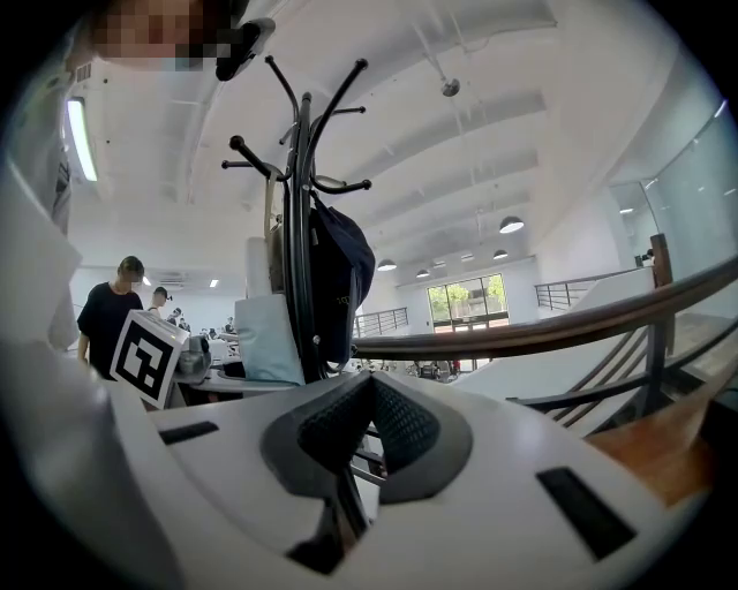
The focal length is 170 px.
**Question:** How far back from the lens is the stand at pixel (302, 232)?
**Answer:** Close to 0.25 m.

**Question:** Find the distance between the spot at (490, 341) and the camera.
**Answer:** Close to 0.38 m.

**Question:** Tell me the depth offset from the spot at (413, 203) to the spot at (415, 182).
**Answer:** Close to -0.59 m.

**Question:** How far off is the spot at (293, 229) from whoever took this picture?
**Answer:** The spot at (293, 229) sits about 0.26 m away.

